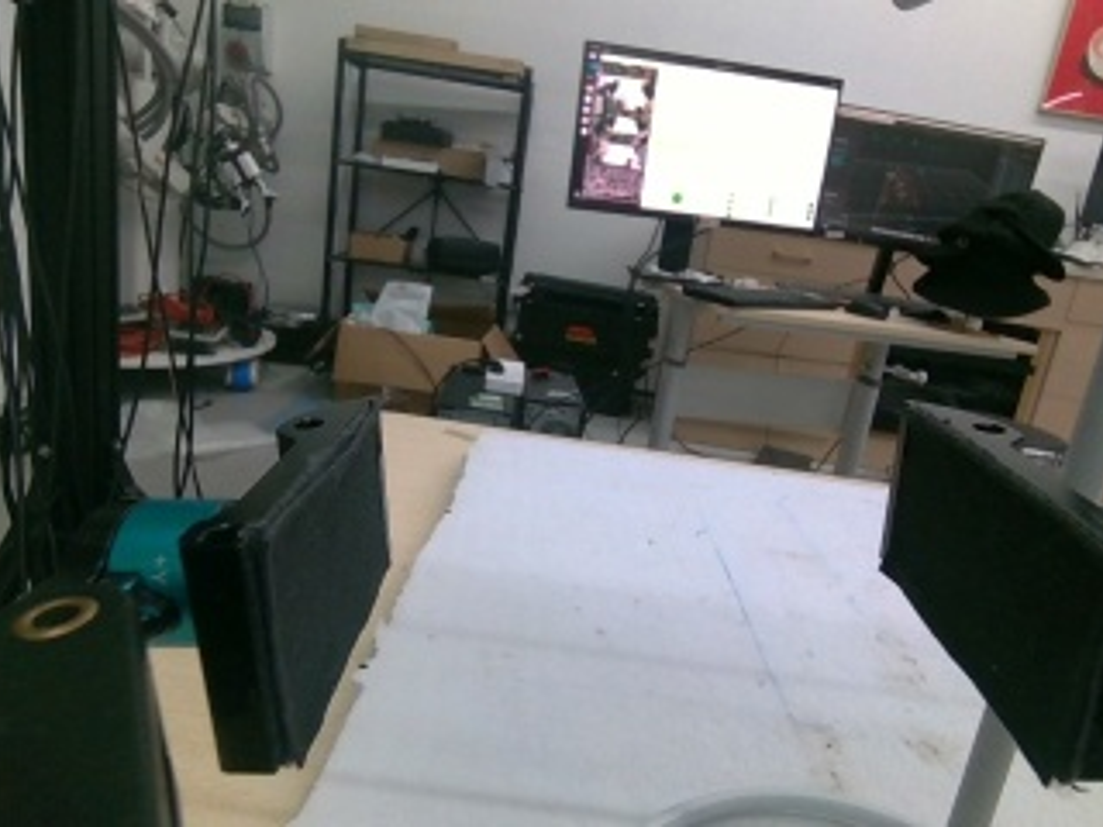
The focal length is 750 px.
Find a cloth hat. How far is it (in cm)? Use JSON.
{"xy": [994, 249], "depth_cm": 163.9}
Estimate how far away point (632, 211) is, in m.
1.81
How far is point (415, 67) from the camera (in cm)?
295.1
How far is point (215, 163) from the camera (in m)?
2.69
